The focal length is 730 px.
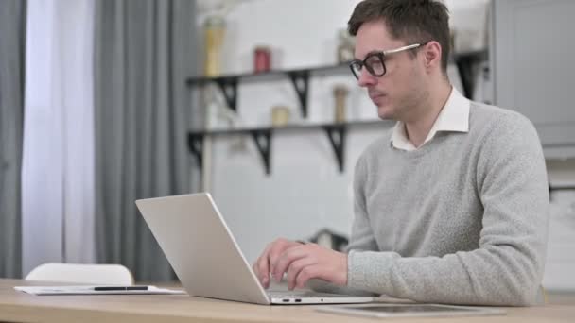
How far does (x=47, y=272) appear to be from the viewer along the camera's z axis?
214cm

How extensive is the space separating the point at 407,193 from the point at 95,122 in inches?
73.8

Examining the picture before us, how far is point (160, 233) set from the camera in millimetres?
1355

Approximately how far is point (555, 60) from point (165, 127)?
5.85 ft

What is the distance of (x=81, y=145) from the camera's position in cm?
306

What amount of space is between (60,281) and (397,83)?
1081 millimetres

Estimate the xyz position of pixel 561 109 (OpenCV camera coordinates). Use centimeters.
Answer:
(104, -20, 277)

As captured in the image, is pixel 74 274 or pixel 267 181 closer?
pixel 74 274

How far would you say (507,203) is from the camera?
1.27 metres

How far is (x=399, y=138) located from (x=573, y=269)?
1690 millimetres

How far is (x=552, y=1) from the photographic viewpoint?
2814mm

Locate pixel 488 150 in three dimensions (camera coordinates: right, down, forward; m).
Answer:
(0.39, -0.02, 1.42)

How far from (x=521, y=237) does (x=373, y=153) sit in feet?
2.14

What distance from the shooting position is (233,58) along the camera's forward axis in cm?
384

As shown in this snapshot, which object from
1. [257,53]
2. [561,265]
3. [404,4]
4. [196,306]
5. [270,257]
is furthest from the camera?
[257,53]

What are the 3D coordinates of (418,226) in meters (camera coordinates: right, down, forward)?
(0.28, 0.14, 1.57)

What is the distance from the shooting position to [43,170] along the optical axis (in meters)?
2.89

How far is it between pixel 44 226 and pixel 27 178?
209 millimetres

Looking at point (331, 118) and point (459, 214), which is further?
point (331, 118)

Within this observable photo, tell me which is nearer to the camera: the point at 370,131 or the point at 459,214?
the point at 459,214

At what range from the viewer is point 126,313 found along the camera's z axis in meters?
1.02

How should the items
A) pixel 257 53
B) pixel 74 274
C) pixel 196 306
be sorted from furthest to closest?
pixel 257 53
pixel 74 274
pixel 196 306

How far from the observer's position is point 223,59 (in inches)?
152
